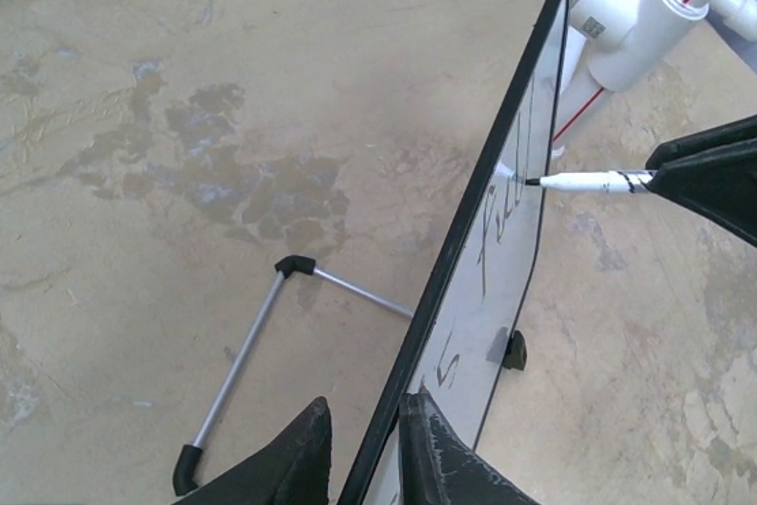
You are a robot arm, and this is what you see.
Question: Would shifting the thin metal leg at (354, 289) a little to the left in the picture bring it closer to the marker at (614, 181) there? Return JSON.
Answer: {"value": "no"}

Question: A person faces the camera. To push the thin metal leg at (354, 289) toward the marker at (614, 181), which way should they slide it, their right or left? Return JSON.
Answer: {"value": "left"}

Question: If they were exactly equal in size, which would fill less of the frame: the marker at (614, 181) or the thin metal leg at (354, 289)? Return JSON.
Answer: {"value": "the thin metal leg"}

